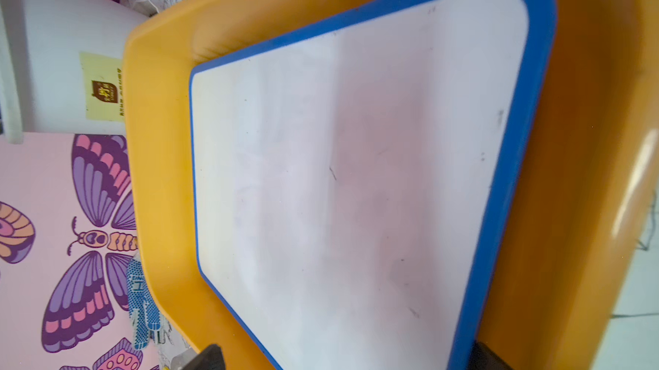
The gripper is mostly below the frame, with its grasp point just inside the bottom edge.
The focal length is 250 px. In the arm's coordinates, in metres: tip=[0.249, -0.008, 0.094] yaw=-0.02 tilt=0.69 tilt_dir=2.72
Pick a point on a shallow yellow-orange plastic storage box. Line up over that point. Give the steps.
Shallow yellow-orange plastic storage box: at (605, 188)
Spot straight below the gripper: (386, 318)
Offset right in the image ≈ 0.063 m
Offset up in the image ≈ 0.064 m
Image right, in the arm's axes = (cos(yaw), sin(yaw)) = (cos(-0.02), sin(-0.02)) = (1.000, -0.020)
Image up, in the arm's axes = (-sin(yaw), cos(yaw)) = (0.020, 1.000)
Move = offset right × image right + offset up × image up = 0.063 × (1.000, -0.020) + 0.064 × (0.020, 1.000) = (0.064, 0.063) m
New position = tip + move = (0.249, -0.008) + (0.064, 0.063) = (0.313, 0.055) m
Length of the move = √(0.064² + 0.063²) = 0.090 m
Lined up before moving (within 0.02 m)? 0.090 ≥ 0.02, so no
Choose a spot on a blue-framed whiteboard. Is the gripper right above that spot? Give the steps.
Blue-framed whiteboard: at (361, 123)
Spot straight below the gripper: (386, 318)
Offset right in the image ≈ -0.017 m
Offset up in the image ≈ 0.085 m
Image right, in the arm's axes = (cos(yaw), sin(yaw)) = (cos(-0.02), sin(-0.02)) = (1.000, -0.020)
Image up, in the arm's axes = (-sin(yaw), cos(yaw)) = (0.020, 1.000)
Move = offset right × image right + offset up × image up = -0.017 × (1.000, -0.020) + 0.085 × (0.020, 1.000) = (-0.015, 0.085) m
New position = tip + move = (0.249, -0.008) + (-0.015, 0.085) = (0.234, 0.077) m
Length of the move = √((-0.015)² + 0.085²) = 0.086 m
Lined up (within 0.02 m)? 0.086 ≥ 0.02, so no
